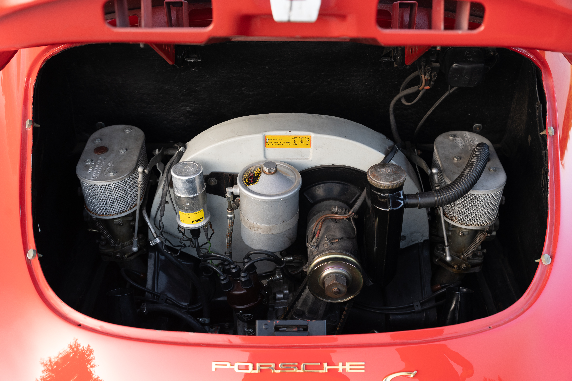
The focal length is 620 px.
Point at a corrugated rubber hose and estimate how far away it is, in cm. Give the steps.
Pixel: (455, 184)
Endpoints: (406, 207), (488, 155)
Apparent size = √((488 − 406)² + (207 − 155)²) = 97 px
True size ≈ 17.7 cm
Distance from the camera = focal length × true size ÷ apparent size = 620 × 17.7 ÷ 97 = 113.1 cm
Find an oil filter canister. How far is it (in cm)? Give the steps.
Pixel: (269, 204)
Endpoints: (269, 250), (270, 161)
Apparent size = √((270 − 269)² + (250 − 161)²) = 89 px
True size ≈ 16.8 cm
Distance from the camera = focal length × true size ÷ apparent size = 620 × 16.8 ÷ 89 = 117.0 cm
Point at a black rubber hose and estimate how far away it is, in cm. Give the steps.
Pixel: (398, 312)
Endpoints: (353, 306), (444, 301)
Apparent size = √((444 − 353)² + (306 − 301)²) = 91 px
True size ≈ 18.4 cm
Distance from the camera = focal length × true size ÷ apparent size = 620 × 18.4 ÷ 91 = 125.4 cm
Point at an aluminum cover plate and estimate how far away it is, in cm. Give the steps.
Pixel: (464, 153)
Endpoints: (436, 138), (504, 185)
Apparent size = √((504 − 436)² + (185 − 138)²) = 83 px
True size ≈ 16.6 cm
Distance from the camera = focal length × true size ÷ apparent size = 620 × 16.6 ÷ 83 = 124.0 cm
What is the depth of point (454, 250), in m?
1.29
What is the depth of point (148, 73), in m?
1.40
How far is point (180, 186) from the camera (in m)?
1.17
